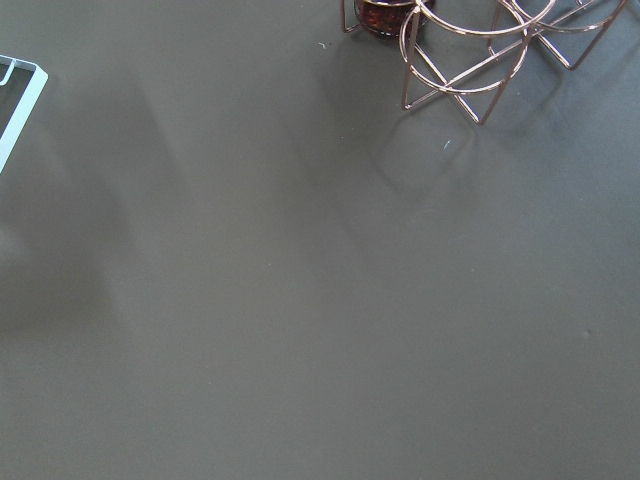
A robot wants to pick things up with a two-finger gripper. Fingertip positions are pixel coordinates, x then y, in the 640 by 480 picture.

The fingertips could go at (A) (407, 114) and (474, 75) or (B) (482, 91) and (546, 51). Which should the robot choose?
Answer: B

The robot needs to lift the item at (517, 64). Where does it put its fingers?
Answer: [[493, 60], [532, 78]]

